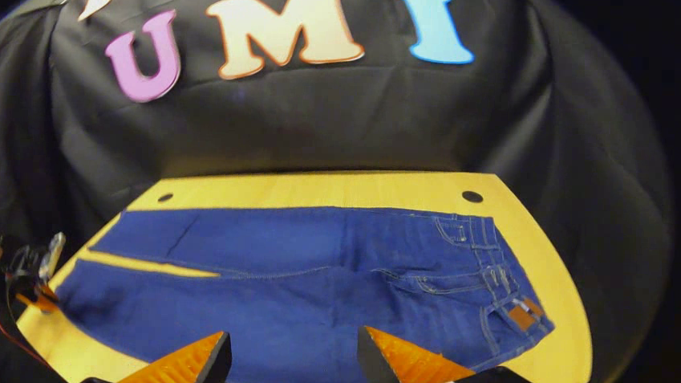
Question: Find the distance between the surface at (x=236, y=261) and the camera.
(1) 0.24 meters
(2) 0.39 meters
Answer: 2

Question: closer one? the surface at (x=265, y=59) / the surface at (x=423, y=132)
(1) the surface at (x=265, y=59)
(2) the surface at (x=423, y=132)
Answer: 1

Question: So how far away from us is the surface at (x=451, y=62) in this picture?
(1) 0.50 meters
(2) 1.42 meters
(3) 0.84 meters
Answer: 1

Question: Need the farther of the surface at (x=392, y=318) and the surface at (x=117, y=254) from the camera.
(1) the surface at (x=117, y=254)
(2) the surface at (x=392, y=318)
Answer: 1

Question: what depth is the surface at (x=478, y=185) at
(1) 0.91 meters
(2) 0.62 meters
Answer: 2

